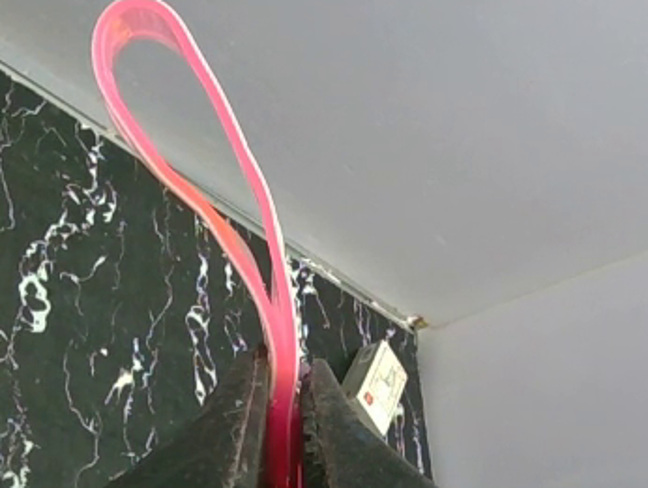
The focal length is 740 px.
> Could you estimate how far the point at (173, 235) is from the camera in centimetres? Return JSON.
{"value_cm": 64.4}
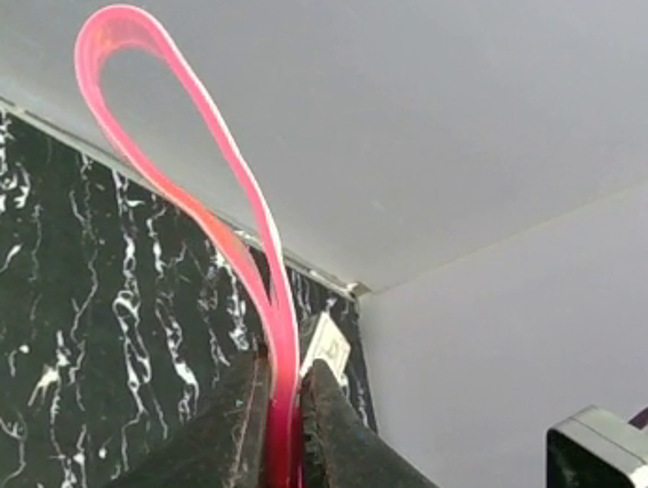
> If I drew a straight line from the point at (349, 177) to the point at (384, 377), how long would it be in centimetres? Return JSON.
{"value_cm": 29.5}
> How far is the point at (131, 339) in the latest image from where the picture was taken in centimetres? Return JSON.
{"value_cm": 57.6}
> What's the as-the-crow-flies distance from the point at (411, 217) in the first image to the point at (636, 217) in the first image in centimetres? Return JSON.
{"value_cm": 25.4}
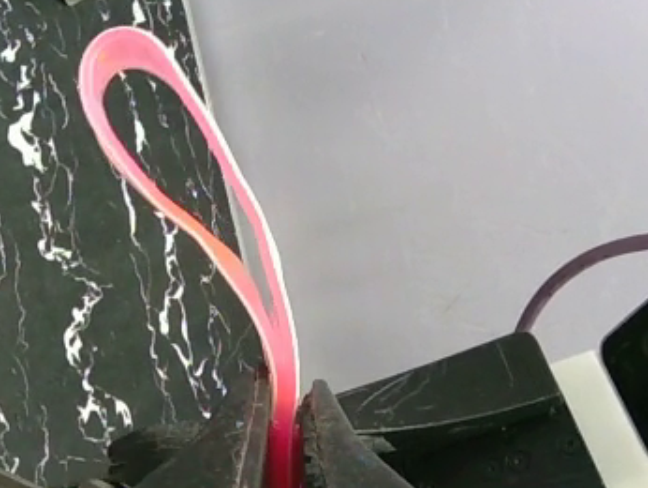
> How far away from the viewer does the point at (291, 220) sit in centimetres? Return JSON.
{"value_cm": 77.0}
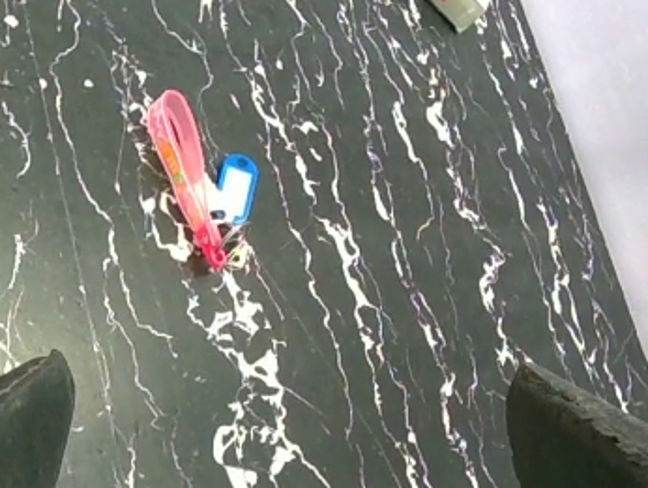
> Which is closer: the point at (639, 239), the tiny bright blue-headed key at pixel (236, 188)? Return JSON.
{"value": "tiny bright blue-headed key at pixel (236, 188)"}
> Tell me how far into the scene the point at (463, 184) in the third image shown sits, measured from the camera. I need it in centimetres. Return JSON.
{"value_cm": 68.9}
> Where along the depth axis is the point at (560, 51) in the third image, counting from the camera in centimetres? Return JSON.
{"value_cm": 63.2}
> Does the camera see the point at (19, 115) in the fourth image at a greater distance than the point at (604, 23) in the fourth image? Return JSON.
{"value": false}
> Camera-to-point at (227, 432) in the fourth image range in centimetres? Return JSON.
{"value_cm": 38.5}
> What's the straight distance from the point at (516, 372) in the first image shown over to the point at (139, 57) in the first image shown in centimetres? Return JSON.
{"value_cm": 58.6}
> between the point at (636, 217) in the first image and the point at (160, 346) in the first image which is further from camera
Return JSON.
{"value": "point at (636, 217) in the first image"}
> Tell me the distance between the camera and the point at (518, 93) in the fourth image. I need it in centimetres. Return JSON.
{"value_cm": 75.5}
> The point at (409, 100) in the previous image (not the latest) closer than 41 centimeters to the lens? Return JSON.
{"value": false}
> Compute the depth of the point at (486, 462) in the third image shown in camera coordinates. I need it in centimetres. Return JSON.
{"value_cm": 21.1}
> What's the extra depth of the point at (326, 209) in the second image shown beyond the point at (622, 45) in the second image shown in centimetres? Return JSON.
{"value_cm": 14.6}
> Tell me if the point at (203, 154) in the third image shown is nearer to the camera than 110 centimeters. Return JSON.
{"value": true}
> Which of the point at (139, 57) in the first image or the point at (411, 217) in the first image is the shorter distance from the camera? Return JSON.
{"value": "point at (139, 57) in the first image"}
